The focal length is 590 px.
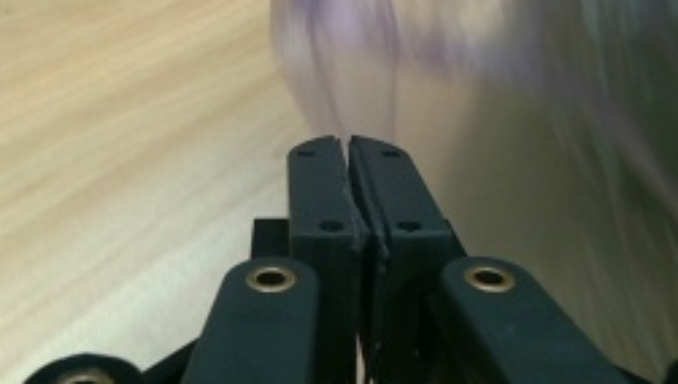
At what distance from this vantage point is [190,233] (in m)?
0.231

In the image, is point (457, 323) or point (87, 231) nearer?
point (457, 323)

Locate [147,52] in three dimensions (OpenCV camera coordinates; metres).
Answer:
(-0.098, -0.071, 0.290)

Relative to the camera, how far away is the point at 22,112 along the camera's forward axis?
0.250 meters

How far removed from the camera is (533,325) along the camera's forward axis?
0.068m

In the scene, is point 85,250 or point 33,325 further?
point 85,250

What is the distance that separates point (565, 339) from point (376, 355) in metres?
0.032

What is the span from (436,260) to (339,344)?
0.061 feet

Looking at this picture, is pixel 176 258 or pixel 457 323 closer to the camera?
pixel 457 323

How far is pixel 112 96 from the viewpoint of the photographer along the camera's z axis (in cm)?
26.7

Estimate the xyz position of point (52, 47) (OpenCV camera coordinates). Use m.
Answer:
(-0.142, -0.072, 0.279)

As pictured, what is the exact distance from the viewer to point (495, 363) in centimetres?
6.2

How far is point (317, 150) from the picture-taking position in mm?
114

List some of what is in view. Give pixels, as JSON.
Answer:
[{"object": "blurred liner", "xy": [536, 6]}]

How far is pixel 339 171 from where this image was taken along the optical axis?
102 millimetres

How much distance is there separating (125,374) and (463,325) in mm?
38

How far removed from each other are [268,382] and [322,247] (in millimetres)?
28

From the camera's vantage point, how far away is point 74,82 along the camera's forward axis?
0.268 metres
